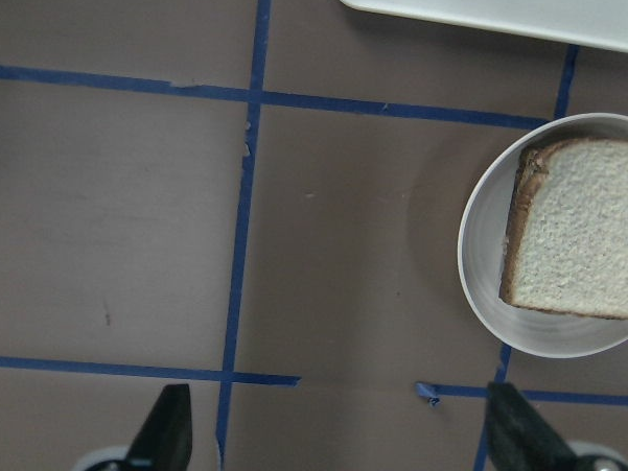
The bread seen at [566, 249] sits 11.5 inches from the gripper's fingertips.
